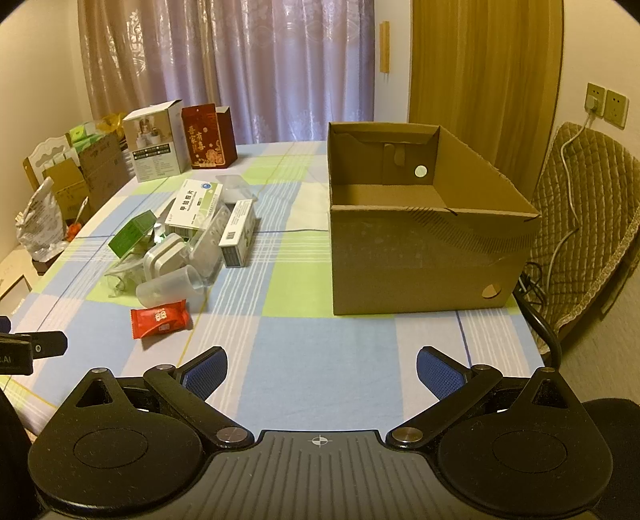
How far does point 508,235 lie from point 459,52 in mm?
683

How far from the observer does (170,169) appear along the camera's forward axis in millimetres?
659

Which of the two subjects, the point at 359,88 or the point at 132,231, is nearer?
the point at 132,231

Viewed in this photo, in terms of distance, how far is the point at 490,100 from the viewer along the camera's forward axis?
654 millimetres

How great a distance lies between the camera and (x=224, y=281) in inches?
14.79

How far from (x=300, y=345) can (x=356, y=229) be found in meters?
0.13

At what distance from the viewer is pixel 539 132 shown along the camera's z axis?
0.69 m

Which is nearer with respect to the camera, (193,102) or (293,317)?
(293,317)

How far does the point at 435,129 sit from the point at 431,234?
1.135 feet

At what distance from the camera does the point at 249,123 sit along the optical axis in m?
1.50

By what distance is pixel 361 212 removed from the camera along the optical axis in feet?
0.80

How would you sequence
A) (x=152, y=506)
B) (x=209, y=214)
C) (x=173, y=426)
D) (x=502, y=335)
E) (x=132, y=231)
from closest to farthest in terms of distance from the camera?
(x=152, y=506) → (x=173, y=426) → (x=502, y=335) → (x=132, y=231) → (x=209, y=214)

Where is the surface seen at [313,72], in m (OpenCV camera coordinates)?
(-0.033, -1.081, 1.310)

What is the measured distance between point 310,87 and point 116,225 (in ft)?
4.28

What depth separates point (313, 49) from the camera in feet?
4.00

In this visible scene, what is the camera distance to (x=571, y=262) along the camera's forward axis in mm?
573

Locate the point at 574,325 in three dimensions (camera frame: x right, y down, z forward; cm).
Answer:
(65.5, 12.1, 55.8)

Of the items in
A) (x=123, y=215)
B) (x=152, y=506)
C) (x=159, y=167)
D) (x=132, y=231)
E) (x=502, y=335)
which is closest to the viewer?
(x=152, y=506)

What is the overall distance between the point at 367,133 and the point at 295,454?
0.54 m

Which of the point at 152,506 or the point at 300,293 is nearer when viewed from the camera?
the point at 152,506

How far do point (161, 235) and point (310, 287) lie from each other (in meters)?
0.25

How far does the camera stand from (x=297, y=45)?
3.969ft

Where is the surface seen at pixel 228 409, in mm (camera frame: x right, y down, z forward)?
(-83, 119, 245)
